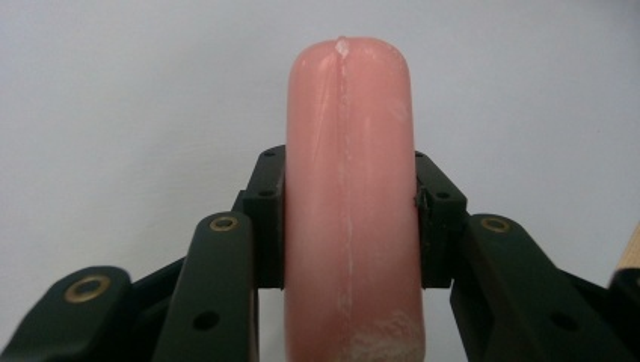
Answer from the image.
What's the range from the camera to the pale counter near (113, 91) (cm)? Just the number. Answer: 17
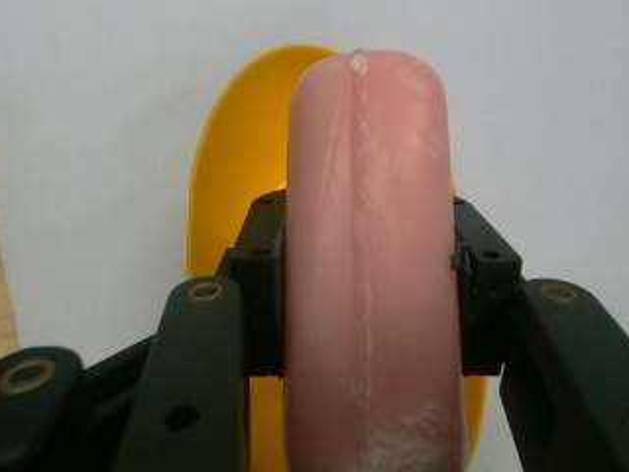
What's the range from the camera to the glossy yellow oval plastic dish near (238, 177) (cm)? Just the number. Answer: 13
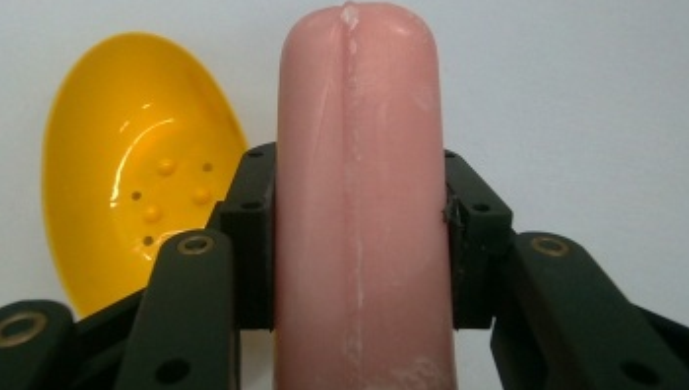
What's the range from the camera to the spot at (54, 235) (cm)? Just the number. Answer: 15
